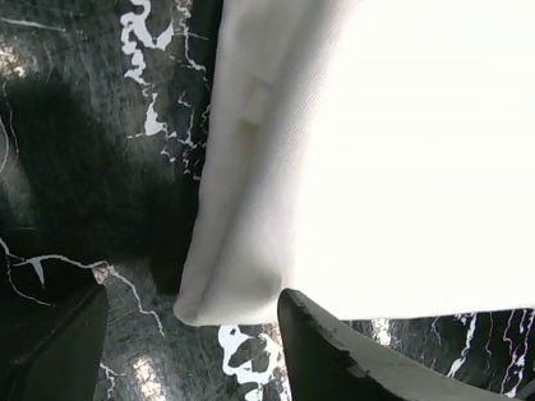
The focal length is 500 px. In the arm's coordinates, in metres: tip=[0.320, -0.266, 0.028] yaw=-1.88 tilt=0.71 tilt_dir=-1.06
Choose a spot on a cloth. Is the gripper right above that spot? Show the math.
Cloth: pixel (404, 167)
Spot straight below the gripper: (190, 303)
Error right in the picture ≈ 0.072 m
Error up in the picture ≈ 0.037 m
Picture right, in the arm's axes = (cos(yaw), sin(yaw)) = (cos(-1.88), sin(-1.88)) = (-0.304, -0.953)
Picture up, in the arm's axes = (-sin(yaw), cos(yaw)) = (0.953, -0.304)
Move = error right × picture right + error up × picture up = 0.072 × (-0.304, -0.953) + 0.037 × (0.953, -0.304) = (0.013, -0.080) m
New position = tip + move = (0.320, -0.266) + (0.013, -0.080) = (0.333, -0.346) m
Distance to move = √(0.013² + (-0.080)²) = 0.081 m
Lined up (within 0.02 m)? 0.081 ≥ 0.02, so no
